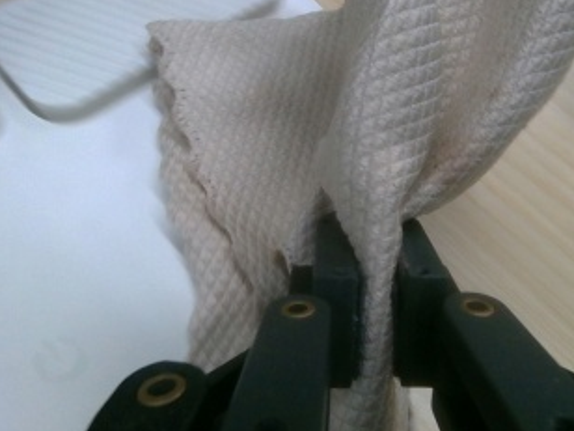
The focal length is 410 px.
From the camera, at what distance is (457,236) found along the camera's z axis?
13.8 cm

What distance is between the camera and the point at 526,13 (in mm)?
69

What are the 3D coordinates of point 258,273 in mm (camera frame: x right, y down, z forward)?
(-6, 13, 94)

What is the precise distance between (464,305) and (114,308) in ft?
0.275

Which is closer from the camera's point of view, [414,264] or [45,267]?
[414,264]

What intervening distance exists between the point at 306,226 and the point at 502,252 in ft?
0.277

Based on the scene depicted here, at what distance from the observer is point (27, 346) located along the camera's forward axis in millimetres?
101

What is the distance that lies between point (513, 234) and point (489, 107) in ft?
0.273

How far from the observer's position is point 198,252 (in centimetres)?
9.8

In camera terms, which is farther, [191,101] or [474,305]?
[191,101]

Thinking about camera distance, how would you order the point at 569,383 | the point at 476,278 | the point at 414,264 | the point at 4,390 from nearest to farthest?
the point at 569,383 < the point at 414,264 < the point at 4,390 < the point at 476,278

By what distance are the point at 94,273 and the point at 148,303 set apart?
1.6 cm

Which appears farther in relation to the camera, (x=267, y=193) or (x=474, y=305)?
(x=267, y=193)

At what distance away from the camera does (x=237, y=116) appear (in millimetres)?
109

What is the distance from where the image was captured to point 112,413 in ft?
0.177

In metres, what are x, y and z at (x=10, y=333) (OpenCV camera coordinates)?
(-0.065, 0.028, 0.102)

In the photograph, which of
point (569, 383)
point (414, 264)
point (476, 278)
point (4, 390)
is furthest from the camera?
point (476, 278)

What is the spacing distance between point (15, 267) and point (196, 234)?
0.047m

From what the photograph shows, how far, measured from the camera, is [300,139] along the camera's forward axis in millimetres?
106

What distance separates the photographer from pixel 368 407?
0.256 ft

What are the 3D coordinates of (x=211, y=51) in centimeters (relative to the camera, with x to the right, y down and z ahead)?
(-2.0, -4.5, 11.4)

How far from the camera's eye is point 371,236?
0.079 metres
